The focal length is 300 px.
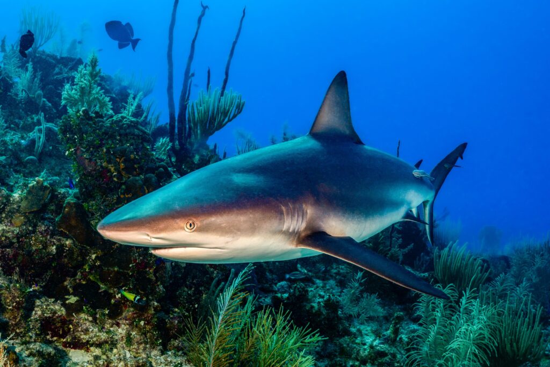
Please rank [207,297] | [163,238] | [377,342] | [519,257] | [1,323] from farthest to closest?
1. [519,257]
2. [377,342]
3. [207,297]
4. [1,323]
5. [163,238]

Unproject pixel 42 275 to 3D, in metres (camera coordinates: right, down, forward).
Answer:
(-2.43, 0.96, 3.13)

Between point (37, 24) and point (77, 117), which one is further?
point (37, 24)

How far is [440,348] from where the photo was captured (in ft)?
13.3

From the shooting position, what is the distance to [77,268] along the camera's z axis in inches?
129

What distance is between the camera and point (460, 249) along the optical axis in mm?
7055

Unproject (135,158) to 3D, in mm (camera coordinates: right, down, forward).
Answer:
(-2035, -361, 4387)

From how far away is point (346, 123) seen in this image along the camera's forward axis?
138 inches

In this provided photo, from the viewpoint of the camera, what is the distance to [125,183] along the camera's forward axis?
13.1 ft

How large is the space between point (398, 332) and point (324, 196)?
3.16 meters

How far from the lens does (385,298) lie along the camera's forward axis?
593 centimetres

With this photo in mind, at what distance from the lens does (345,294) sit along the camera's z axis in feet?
17.6

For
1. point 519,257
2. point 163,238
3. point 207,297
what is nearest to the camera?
point 163,238

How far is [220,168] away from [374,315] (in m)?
4.16

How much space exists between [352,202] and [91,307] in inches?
112

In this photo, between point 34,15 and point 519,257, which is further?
point 34,15

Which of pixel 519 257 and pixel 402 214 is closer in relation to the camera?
pixel 402 214

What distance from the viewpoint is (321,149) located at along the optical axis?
316cm

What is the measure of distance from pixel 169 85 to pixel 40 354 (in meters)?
8.29

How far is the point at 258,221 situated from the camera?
7.19 ft

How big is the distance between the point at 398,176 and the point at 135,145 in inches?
150

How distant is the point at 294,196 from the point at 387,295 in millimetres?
4550

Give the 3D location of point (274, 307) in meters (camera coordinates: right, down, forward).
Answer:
(-0.01, 1.75, 4.25)
